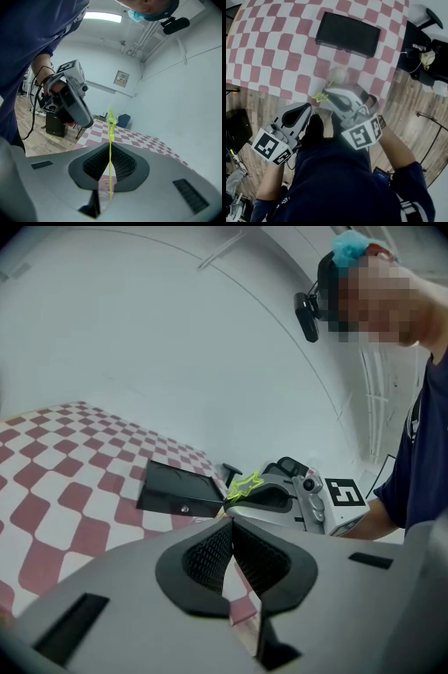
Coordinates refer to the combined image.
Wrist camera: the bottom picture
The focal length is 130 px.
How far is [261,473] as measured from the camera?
57.46 inches

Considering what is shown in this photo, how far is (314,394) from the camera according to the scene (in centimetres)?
131.6

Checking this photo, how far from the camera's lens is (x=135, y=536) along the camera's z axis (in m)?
0.22

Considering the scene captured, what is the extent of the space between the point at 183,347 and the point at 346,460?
3725 mm

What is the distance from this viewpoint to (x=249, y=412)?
3.647 ft

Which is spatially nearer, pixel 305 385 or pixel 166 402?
pixel 166 402

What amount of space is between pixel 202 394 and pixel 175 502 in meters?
0.81

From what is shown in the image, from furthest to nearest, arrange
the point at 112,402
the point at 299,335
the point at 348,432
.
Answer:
1. the point at 348,432
2. the point at 299,335
3. the point at 112,402

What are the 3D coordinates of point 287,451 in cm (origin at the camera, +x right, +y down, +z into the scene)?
(76.6, 2.7, 149.2)

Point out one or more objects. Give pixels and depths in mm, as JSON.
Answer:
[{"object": "star", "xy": [247, 485], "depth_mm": 176}]

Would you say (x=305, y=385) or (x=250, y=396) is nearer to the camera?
(x=250, y=396)

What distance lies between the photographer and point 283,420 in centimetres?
129.1

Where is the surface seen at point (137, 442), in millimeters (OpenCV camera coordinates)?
(-443, -38, 616)

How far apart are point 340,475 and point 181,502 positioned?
3855mm

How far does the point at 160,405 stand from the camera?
0.85m

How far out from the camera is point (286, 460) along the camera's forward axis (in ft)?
4.26

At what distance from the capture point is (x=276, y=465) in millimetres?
1362

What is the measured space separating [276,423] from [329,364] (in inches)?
46.17
